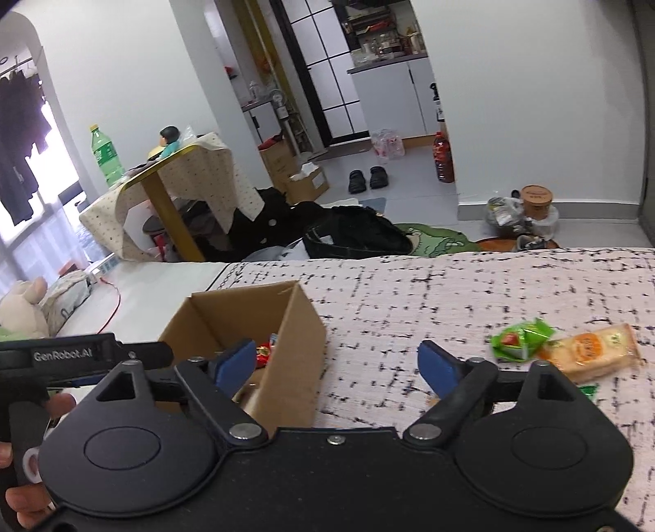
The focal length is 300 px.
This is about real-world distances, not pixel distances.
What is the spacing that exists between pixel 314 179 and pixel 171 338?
1811 mm

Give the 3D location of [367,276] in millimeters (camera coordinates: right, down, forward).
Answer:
(43, 9, 425)

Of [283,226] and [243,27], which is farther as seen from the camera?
[243,27]

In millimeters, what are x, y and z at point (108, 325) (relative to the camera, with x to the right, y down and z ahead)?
(-563, 139, 591)

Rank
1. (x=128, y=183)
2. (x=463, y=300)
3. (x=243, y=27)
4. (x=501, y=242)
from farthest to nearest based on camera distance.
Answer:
(x=243, y=27) > (x=501, y=242) > (x=128, y=183) > (x=463, y=300)

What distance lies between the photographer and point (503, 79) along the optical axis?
2.837ft

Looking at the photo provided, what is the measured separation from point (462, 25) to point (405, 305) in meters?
1.11

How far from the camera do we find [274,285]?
319 millimetres

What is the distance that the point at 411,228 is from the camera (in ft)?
4.52

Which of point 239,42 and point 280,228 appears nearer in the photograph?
point 280,228

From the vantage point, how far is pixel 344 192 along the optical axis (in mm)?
1981

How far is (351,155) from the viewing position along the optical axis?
8.710ft

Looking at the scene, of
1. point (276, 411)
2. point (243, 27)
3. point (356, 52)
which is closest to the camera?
point (276, 411)

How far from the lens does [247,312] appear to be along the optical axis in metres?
0.34

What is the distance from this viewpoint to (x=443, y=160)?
1543 mm

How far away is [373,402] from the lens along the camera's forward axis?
27.2 cm

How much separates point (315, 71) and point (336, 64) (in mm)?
251

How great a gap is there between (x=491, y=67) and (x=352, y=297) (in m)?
1.08

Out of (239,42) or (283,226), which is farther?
(239,42)

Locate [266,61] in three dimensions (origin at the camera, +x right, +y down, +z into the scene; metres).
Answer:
(-0.744, -2.204, 2.629)

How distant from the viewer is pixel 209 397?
0.220ft

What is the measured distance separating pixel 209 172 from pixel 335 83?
2182 millimetres

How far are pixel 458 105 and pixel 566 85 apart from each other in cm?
47.6
